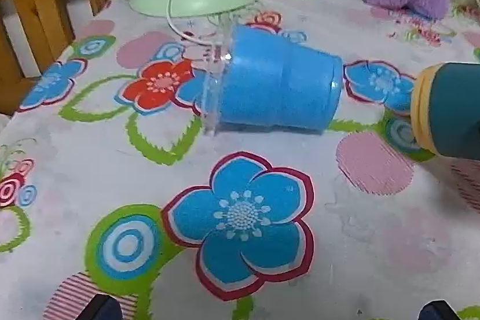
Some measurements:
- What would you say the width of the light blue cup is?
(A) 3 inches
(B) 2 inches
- (A) 3 inches
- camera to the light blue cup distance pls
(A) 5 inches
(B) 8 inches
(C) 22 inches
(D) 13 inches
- (B) 8 inches
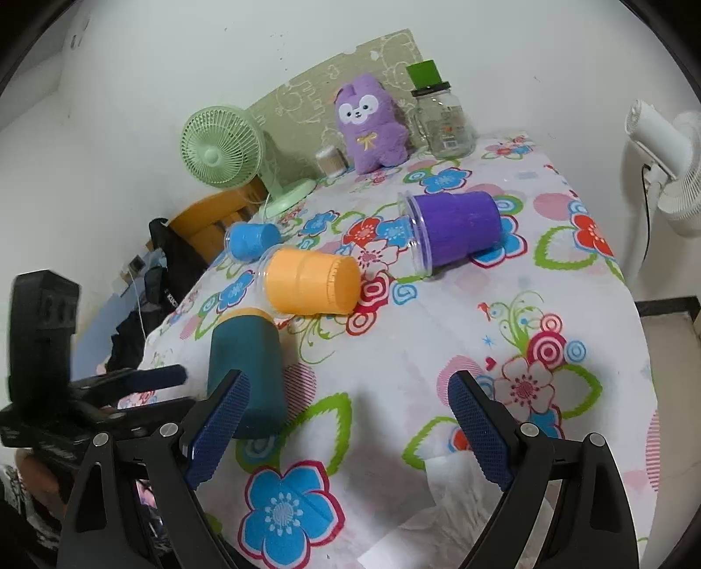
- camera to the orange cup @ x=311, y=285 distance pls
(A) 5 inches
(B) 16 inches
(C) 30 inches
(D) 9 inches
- (D) 9 inches
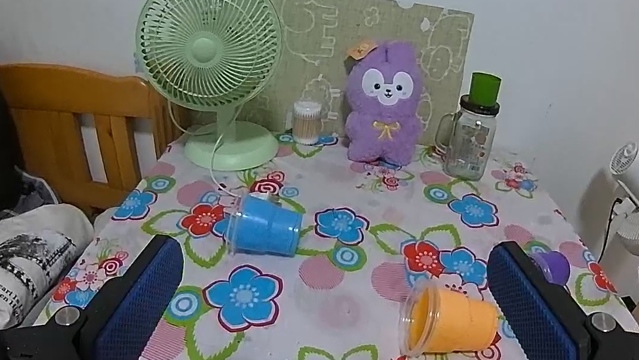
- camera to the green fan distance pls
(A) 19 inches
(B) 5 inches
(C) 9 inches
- (A) 19 inches
